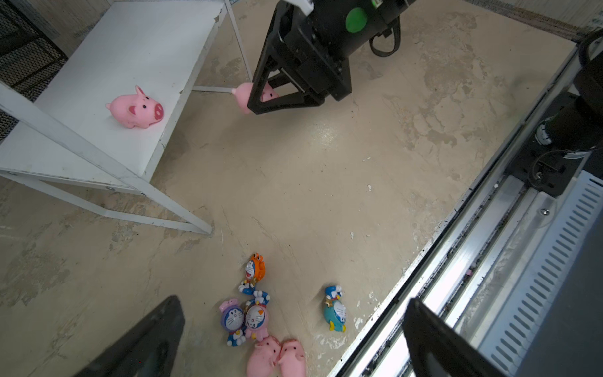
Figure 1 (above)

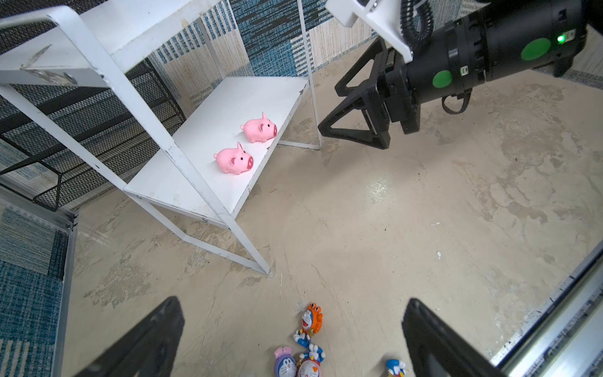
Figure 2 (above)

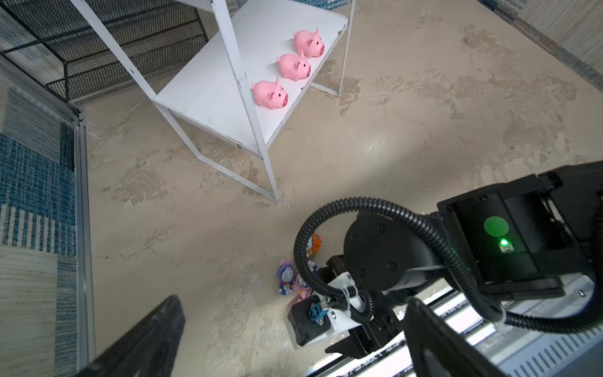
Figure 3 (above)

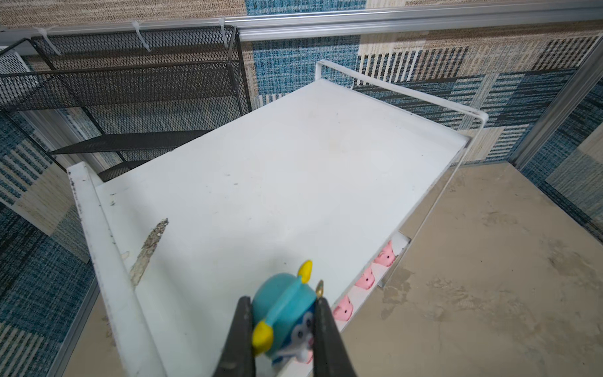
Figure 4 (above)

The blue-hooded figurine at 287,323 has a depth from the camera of 7.7 cm.
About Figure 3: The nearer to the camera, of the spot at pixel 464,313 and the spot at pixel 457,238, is the spot at pixel 457,238.
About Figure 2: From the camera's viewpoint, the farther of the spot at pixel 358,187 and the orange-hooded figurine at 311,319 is the spot at pixel 358,187.
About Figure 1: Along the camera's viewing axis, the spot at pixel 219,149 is 41.9 cm out.
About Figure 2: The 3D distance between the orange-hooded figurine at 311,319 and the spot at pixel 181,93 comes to 59.9 cm.
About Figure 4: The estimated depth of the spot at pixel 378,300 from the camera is 44.6 cm.
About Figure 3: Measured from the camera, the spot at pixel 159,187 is 45.7 cm away.
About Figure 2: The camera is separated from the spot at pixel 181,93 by 58.8 cm.
